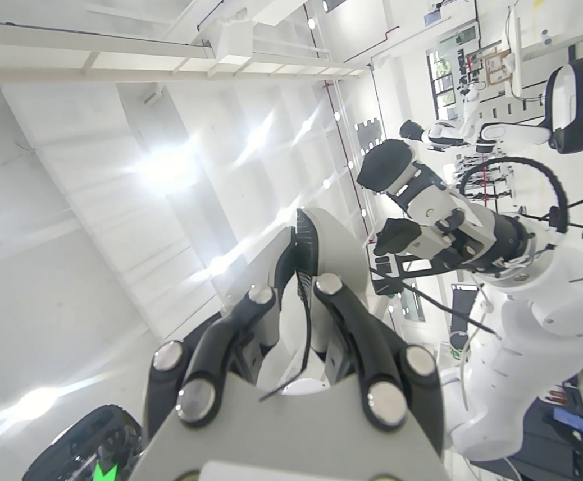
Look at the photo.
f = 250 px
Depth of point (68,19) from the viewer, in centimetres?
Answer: About 384.7 centimetres
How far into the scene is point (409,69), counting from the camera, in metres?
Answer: About 6.664 metres
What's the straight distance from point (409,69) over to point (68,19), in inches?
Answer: About 299.4 inches
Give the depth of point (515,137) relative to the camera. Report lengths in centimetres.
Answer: About 223.2 centimetres
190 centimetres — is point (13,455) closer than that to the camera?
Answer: No
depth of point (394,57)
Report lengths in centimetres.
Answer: About 679.7 centimetres
